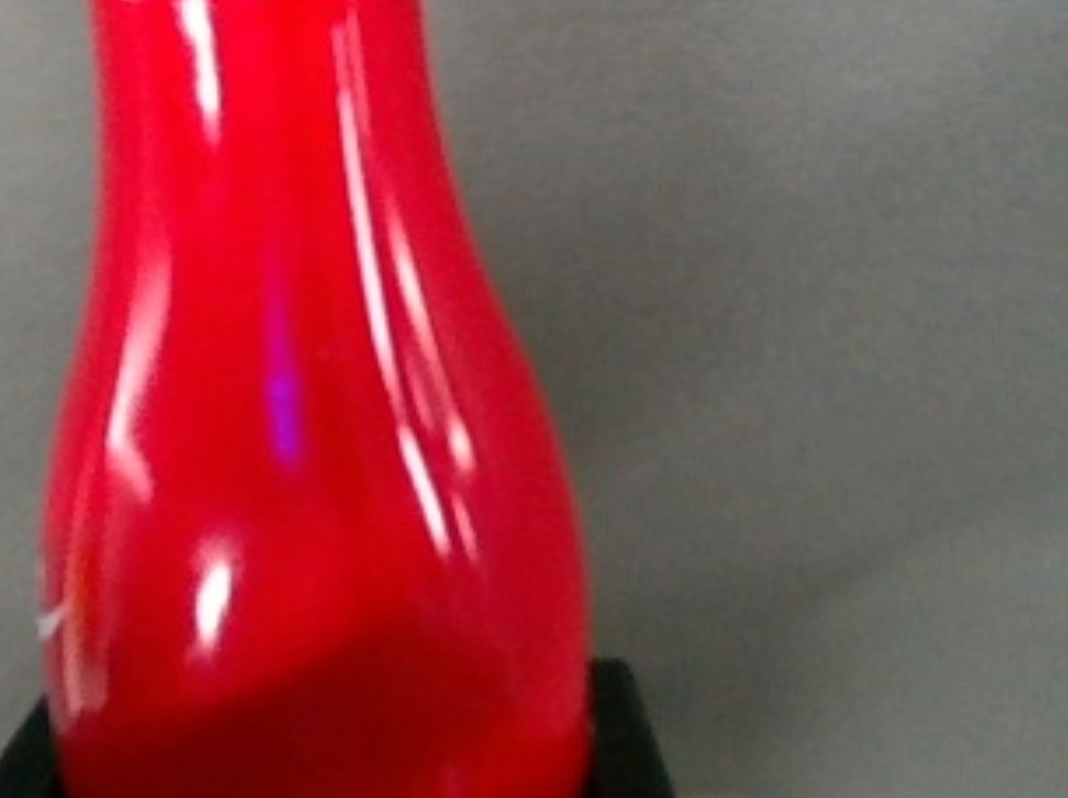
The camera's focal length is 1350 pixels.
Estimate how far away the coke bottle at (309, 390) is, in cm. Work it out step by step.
Actual size ~ 4.1 cm
Endpoints: (68, 390), (534, 390)
Apparent size = 534 - 68 = 466 px
Depth = focal length * actual size / apparent size = 1350 * 4.1 / 466 = 11.9 cm
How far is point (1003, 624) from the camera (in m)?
0.181
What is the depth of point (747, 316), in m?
0.169
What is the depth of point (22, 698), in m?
0.186
